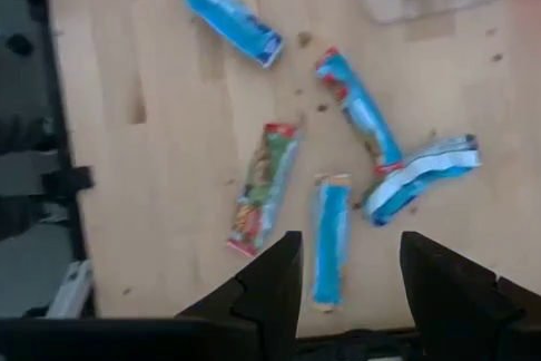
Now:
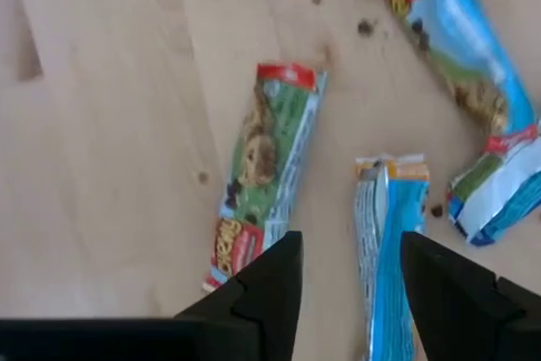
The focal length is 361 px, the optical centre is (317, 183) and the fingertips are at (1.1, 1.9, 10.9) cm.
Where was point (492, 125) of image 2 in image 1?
[377, 161]
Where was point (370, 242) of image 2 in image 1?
[318, 216]
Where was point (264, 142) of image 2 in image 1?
[266, 163]
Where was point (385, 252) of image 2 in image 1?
[324, 220]
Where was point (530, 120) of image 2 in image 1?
[399, 159]
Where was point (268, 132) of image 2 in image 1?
[268, 158]
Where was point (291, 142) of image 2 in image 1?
[279, 164]
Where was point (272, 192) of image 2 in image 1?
[269, 189]
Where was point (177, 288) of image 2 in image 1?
[209, 245]
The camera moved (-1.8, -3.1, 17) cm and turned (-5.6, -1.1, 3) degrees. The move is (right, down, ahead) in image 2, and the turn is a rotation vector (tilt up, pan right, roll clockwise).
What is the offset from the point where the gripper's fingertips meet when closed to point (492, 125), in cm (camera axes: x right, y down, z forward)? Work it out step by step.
Match in image 1: (377, 161)
Lens distortion: small
Without the rotation = (377, 161) rotated by (5.6, 1.1, -3) degrees = (383, 122)
Parallax in x = 383 − 492 = -109 px
Pixels from centre = 383 − 317 = 66 px
Depth = (focal length × move right − pixels from centre × move ahead) / parallax = (361 × (-1.8) − 66 × 17) / (-109) = (-649.8 − 1122) / (-109) = -1771.8 / (-109) = 16.3 cm
Right of the camera = (x − centre x) × depth / focal length = (492 − 317) × 16.3 / 361 = 7.9 cm
Down from the camera = (y − centre y) × depth / focal length = (125 − 183) × 16.3 / 361 = -2.6 cm
Offset = (right, down, depth) − fingertips = (7.9, -2.6, 16.3) − (1.1, 1.9, 10.9) = (6.8, -4.5, 5.4) cm
Between the fingers? no
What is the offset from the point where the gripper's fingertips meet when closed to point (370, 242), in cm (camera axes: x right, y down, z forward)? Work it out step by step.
Match in image 1: (318, 216)
Lens distortion: small
Without the rotation = (318, 216) rotated by (5.6, 1.1, -3) degrees = (326, 180)
Parallax in y = 180 − 242 = -62 px
Pixels from centre = 180 − 183 = -3 px
Depth = (focal length × move down − pixels from centre × move ahead) / parallax = (361 × (-3.1) − (-3) × 17) / (-62) = (-1119.1 − (-51)) / (-62) = -1068.1 / (-62) = 17.2 cm
Right of the camera = (x − centre x) × depth / focal length = (370 − 317) × 17.2 / 361 = 2.5 cm
Down from the camera = (y − centre y) × depth / focal length = (242 − 183) × 17.2 / 361 = 2.8 cm
Offset = (right, down, depth) − fingertips = (2.5, 2.8, 17.2) − (1.1, 1.9, 10.9) = (1.4, 0.9, 6.3) cm
Between the fingers? no
